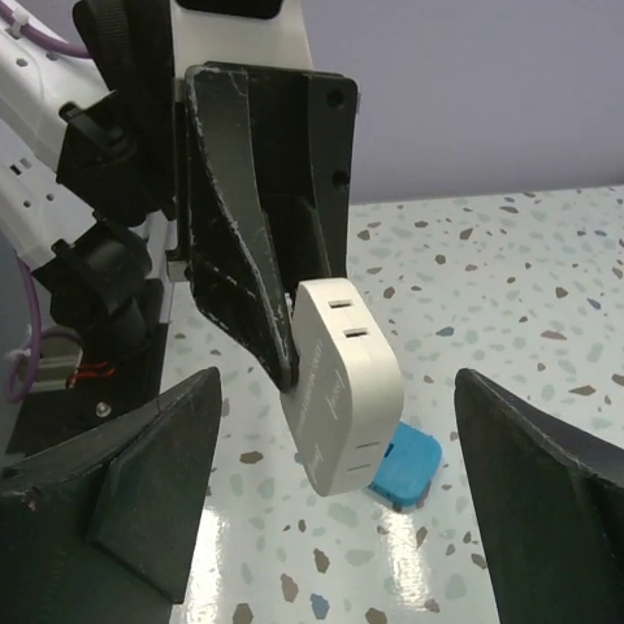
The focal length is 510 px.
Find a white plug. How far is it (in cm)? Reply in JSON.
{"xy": [345, 406], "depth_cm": 14.4}
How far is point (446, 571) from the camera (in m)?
0.387
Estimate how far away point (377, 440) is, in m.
0.151
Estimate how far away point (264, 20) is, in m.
0.202
